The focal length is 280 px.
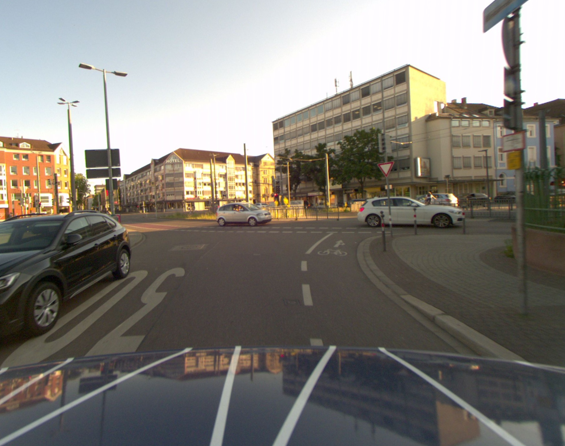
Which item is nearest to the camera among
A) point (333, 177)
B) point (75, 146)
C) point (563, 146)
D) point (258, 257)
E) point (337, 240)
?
point (258, 257)

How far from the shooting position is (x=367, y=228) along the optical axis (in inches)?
594

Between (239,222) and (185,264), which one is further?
(239,222)

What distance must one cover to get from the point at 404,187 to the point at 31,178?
8005cm

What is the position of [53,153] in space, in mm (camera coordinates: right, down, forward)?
(-57333, -17131, 60879)

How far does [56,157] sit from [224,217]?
231ft

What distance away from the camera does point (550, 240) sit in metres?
5.32

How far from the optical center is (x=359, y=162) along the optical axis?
132 feet

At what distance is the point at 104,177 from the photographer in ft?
43.5

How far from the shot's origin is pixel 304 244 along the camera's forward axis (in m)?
10.4

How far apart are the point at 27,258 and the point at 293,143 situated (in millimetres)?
57997

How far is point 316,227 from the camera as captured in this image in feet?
51.5

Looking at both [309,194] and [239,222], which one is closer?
[239,222]

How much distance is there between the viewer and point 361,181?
140ft

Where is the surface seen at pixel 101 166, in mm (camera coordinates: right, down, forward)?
(-9469, -2961, 13164)

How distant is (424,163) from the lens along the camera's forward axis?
42683 millimetres

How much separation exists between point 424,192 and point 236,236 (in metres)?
38.8

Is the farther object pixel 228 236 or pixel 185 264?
pixel 228 236

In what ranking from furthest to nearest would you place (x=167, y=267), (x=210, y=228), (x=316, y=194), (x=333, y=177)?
(x=316, y=194) → (x=333, y=177) → (x=210, y=228) → (x=167, y=267)

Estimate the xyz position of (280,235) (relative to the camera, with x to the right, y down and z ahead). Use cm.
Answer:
(-21, 56, 1305)

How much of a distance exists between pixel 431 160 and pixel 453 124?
476 inches

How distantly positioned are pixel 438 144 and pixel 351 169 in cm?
1230

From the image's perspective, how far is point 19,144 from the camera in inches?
2227
